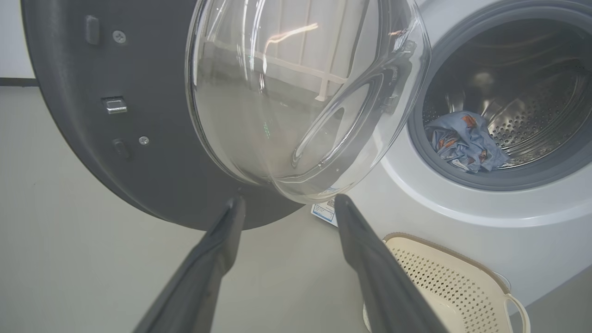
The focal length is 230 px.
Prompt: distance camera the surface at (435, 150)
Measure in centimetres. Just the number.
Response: 50.7

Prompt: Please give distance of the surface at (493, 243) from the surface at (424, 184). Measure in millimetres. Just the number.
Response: 183

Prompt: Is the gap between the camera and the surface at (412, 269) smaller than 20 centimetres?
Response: Nope

